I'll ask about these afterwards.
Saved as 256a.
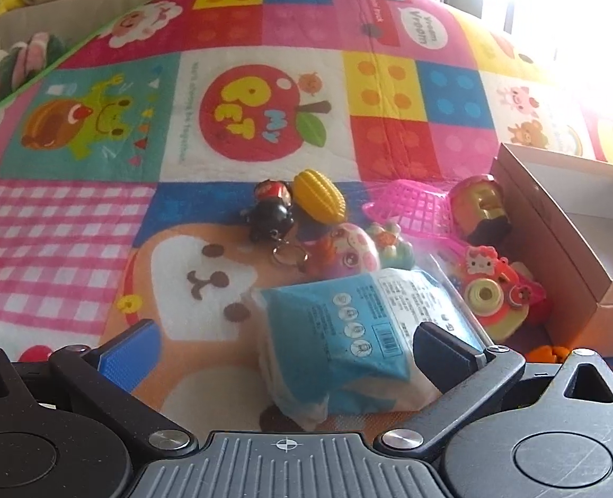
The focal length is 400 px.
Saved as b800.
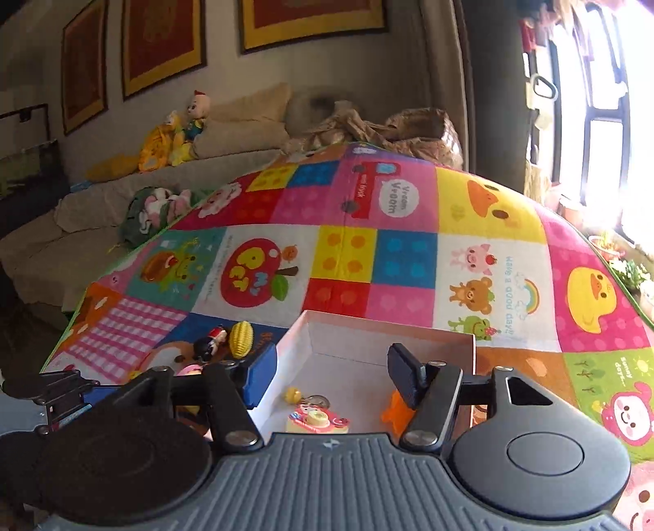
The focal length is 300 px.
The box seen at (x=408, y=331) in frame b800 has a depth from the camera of 32.0 cm.
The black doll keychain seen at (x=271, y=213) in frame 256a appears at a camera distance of 28.7 cm.
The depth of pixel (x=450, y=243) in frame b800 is 46.5 cm.
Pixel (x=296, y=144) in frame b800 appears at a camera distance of 82.2 cm.
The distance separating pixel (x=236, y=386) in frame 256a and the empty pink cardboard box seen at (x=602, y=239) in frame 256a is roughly 37.9 cm.
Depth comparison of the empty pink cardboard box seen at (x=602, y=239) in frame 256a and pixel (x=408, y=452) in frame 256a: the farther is the empty pink cardboard box seen at (x=602, y=239) in frame 256a.
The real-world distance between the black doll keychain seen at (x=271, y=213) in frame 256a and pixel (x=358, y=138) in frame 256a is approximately 18.6 cm.
